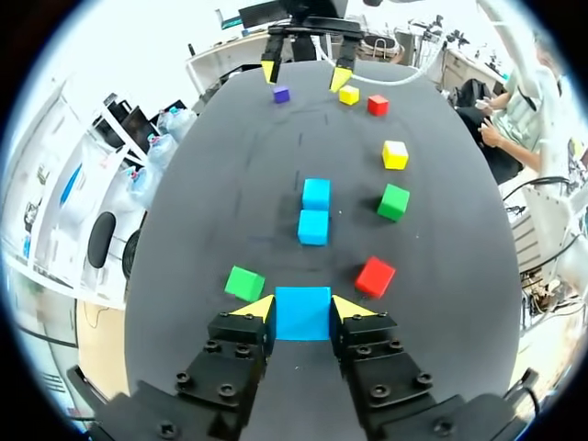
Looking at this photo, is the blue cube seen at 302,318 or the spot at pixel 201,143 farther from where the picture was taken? the spot at pixel 201,143
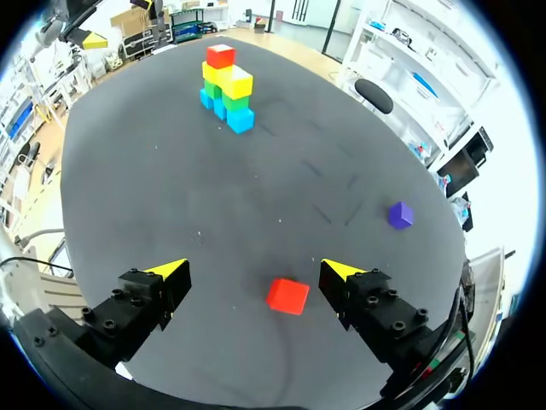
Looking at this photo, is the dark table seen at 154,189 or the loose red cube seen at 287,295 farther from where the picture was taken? the dark table
